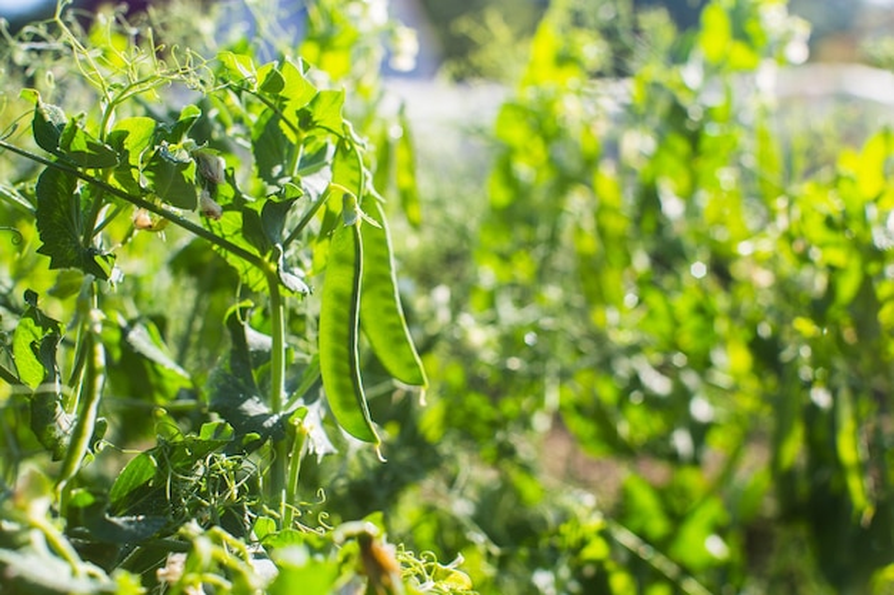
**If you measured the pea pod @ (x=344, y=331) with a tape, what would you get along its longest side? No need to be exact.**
76 millimetres

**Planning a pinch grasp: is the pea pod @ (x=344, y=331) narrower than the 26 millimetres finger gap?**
yep

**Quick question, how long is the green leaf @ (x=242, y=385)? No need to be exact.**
46 millimetres

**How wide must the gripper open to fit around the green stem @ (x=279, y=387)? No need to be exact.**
5 millimetres

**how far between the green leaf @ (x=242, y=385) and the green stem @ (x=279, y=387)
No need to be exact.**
19 millimetres

